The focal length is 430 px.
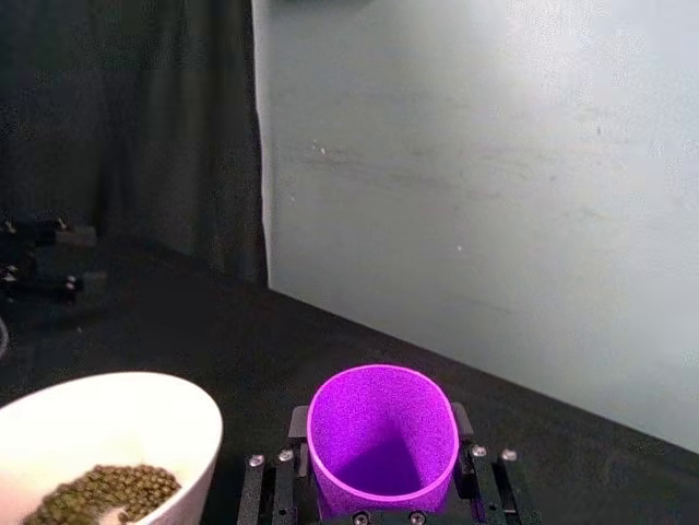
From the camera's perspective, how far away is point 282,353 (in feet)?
1.500

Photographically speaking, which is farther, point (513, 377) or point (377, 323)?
point (377, 323)

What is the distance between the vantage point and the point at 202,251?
964 mm

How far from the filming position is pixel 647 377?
0.613 metres

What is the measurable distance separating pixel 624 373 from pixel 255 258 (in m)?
0.739

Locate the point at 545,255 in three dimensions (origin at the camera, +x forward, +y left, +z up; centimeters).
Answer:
(66.1, -30.3, 1.2)

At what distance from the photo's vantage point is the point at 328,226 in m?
0.915

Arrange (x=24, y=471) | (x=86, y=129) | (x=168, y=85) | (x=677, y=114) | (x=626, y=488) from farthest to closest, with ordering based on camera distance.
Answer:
(x=168, y=85) → (x=86, y=129) → (x=677, y=114) → (x=626, y=488) → (x=24, y=471)

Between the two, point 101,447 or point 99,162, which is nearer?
point 101,447

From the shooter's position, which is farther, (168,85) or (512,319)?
(168,85)

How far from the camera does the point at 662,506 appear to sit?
0.977 ft

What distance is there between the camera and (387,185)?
804 mm

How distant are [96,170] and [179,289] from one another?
1.236 ft

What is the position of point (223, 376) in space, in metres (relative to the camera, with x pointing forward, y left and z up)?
(0.417, 0.122, -0.110)

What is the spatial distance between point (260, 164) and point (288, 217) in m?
0.131

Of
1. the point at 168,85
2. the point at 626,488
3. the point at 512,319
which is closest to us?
the point at 626,488

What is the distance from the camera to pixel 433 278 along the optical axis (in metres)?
0.788

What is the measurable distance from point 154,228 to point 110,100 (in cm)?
25.7

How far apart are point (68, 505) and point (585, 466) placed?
35.4 cm

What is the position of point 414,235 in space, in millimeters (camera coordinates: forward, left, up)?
(793, -121, 50)

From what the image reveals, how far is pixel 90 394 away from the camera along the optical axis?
270 mm

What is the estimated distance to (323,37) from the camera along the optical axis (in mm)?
821

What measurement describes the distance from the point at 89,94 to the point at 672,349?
1.022 meters
